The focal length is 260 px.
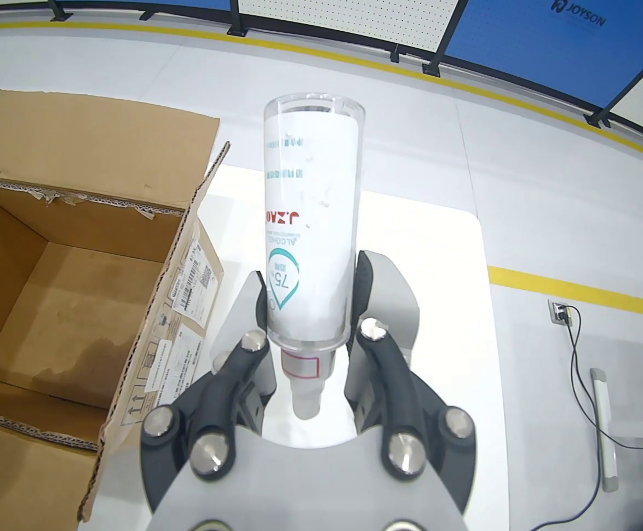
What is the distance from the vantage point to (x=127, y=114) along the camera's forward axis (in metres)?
0.296

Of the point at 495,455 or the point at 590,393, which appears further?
the point at 590,393

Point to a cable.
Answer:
[562,314]

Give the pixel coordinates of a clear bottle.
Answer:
(311, 219)

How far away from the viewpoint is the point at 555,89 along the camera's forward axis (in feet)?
6.181

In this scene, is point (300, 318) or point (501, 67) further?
point (501, 67)

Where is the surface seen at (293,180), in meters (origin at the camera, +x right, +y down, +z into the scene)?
(-0.010, -0.028, 0.088)

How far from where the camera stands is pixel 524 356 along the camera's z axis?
106.4 cm

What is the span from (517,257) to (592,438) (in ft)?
2.584

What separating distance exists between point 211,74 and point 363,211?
1.725 m

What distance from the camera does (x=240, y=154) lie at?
133.2cm

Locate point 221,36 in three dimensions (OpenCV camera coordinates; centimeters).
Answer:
(-72.4, -163.5, 178.3)

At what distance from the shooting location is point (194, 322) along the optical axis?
0.334m

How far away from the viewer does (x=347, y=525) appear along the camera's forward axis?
4.7cm

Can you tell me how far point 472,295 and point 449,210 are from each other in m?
0.180

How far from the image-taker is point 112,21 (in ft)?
5.675

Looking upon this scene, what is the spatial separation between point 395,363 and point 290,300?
0.045 metres

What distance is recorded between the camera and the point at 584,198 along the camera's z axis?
5.077 ft

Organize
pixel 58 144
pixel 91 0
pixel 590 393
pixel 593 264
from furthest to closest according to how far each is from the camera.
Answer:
pixel 91 0, pixel 593 264, pixel 590 393, pixel 58 144
